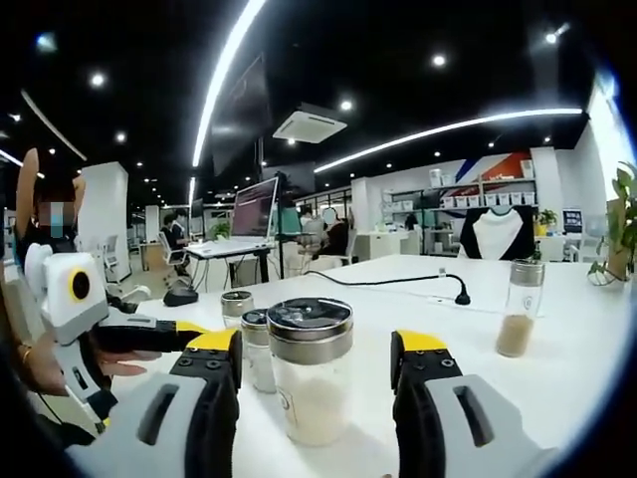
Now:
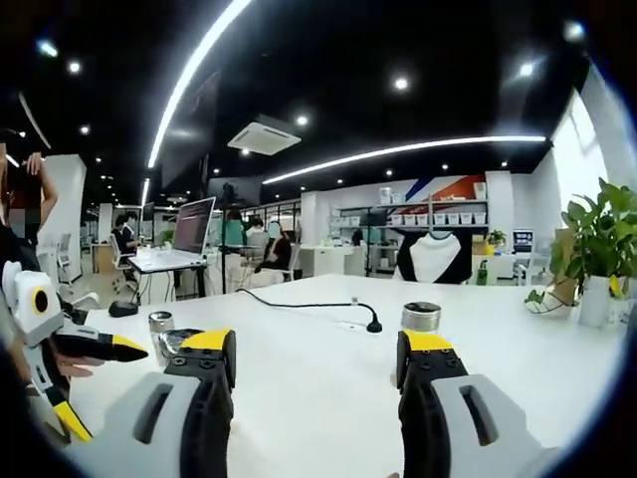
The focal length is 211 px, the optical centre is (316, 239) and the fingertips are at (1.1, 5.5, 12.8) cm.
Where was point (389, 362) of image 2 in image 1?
[486, 335]
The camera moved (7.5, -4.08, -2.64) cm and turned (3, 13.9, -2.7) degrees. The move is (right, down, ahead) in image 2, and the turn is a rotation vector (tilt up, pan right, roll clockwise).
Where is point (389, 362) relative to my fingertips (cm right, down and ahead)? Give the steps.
Match in image 1: (486, 335)
Lens distortion: too large to triangulate
Estimated depth ≈ 30.1 cm
Right of the camera ≈ 12.6 cm
Down from the camera ≈ 21.3 cm
From the fingertips = (right, down, depth) - fingertips = (12.6, 21.3, 30.1) - (1.1, 5.5, 12.8) = (11.5, 15.8, 17.3) cm
If I closed now, would that point be between the fingertips? no
